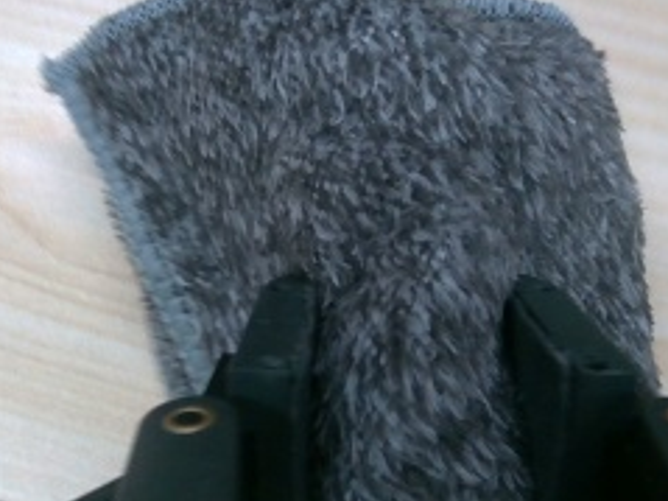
does the spot at 266,491 sit further than 10 cm away from the lens
(yes/no)
Answer:
no
What's the camera depth reading for the spot at 593,446? Measure in centimeters.
Answer:
7.2 cm
Of the spot at 194,460 and the spot at 552,48, which is a longer way from the camera?
Answer:
the spot at 552,48
Which of the two, the spot at 205,401 or the spot at 238,20, is further from the camera?
Answer:
the spot at 238,20
How much distance separates the camera from the spot at 532,376? Measure in centimeters.
Answer:
8.1 cm
For the log: distance between the spot at 532,376 and the spot at 266,491? Measure in centimeters.
Answer:
3.8 cm
